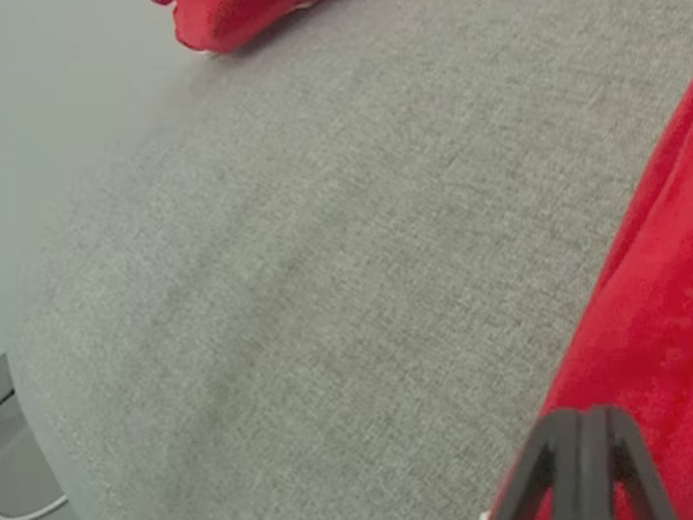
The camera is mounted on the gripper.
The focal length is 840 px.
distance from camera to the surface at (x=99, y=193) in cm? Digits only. 41.2
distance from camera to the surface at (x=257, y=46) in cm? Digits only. 40.4
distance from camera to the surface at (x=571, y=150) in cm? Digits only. 20.4
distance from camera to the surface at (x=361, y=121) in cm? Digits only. 28.9
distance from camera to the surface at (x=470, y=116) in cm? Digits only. 24.6
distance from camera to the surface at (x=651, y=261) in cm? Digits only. 11.9
